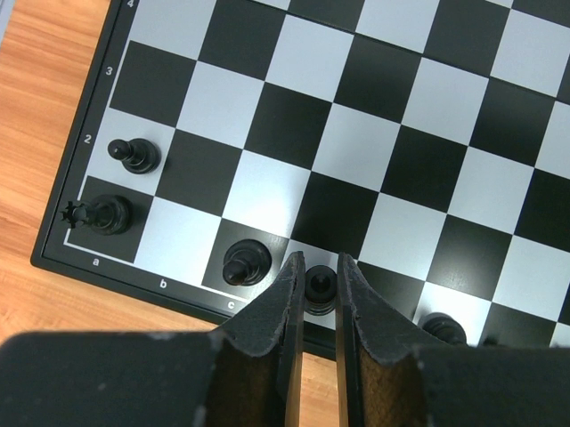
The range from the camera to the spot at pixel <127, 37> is 17.9 cm.
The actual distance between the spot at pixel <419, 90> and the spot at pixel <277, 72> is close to 6.4 cm.
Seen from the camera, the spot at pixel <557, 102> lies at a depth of 16.0 cm.
